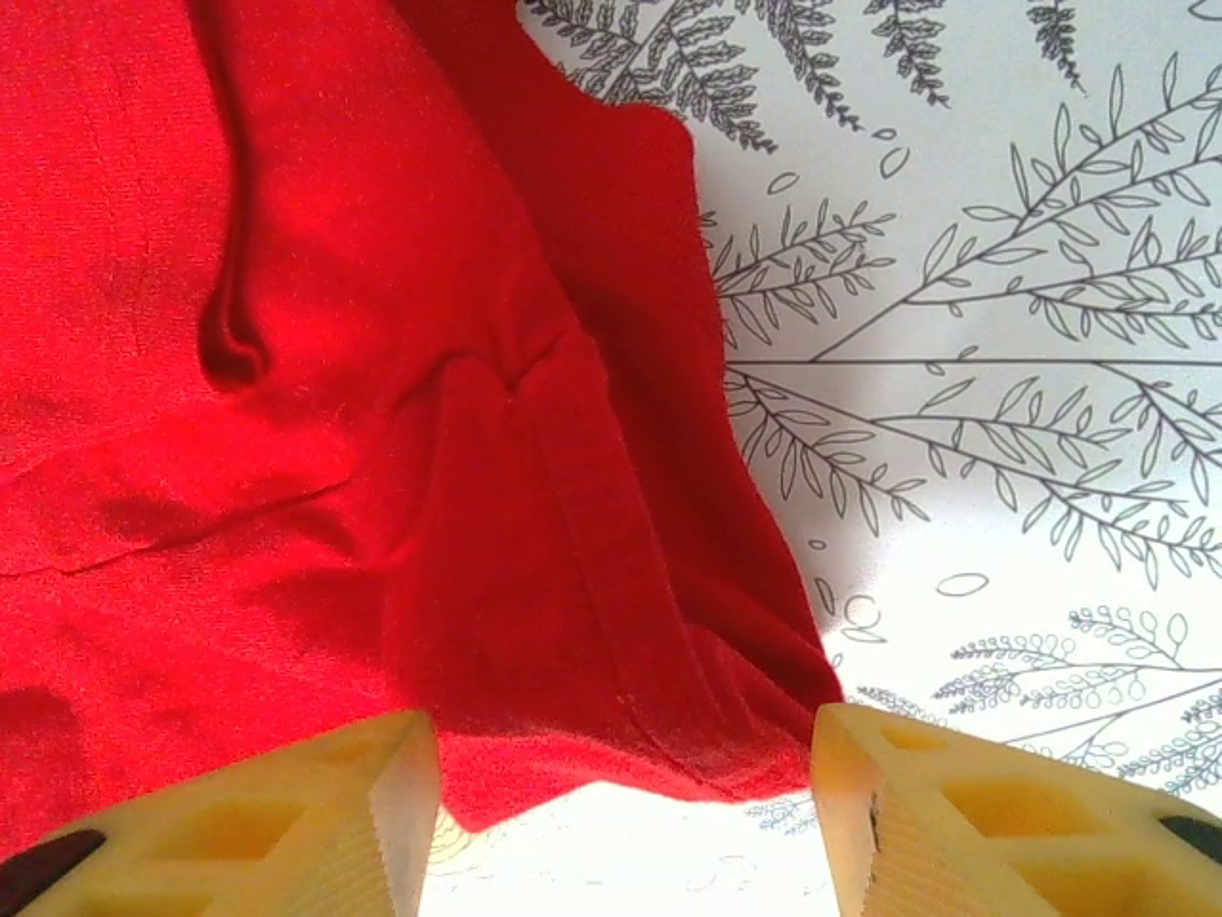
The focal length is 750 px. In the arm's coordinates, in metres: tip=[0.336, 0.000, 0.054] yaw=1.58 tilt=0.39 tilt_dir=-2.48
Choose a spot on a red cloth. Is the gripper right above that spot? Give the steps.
Red cloth: pixel (367, 430)
Spot straight below the gripper: (628, 737)
Error right in the picture ≈ -0.045 m
Error up in the picture ≈ 0.037 m
Picture right, in the arm's axes = (cos(yaw), sin(yaw)) = (cos(1.58), sin(1.58)) = (-0.009, 1.000)
Picture up, in the arm's axes = (-sin(yaw), cos(yaw)) = (-1.000, -0.009)
Move = error right · picture right + error up · picture up = -0.045 · (-0.009, 1.000) + 0.037 · (-1.000, -0.009) = (-0.037, -0.045) m
New position = tip + move = (0.336, 0.000) + (-0.037, -0.045) = (0.299, -0.045) m
Distance to move = √((-0.037)² + (-0.045)²) = 0.058 m
Lined up (within 0.02 m)? 0.058 ≥ 0.02, so no
